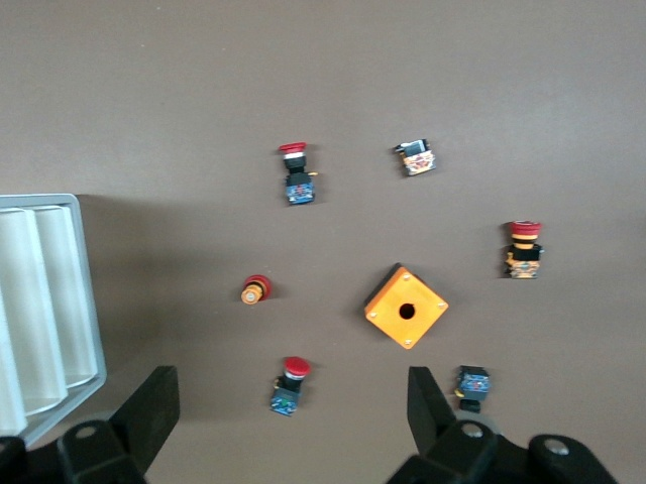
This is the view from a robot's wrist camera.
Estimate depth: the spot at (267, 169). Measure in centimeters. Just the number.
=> 53.2
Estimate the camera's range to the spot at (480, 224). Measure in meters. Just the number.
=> 0.533
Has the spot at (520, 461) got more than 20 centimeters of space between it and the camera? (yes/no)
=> no
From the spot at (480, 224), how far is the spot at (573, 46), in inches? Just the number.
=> 9.8
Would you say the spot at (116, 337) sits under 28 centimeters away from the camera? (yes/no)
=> no
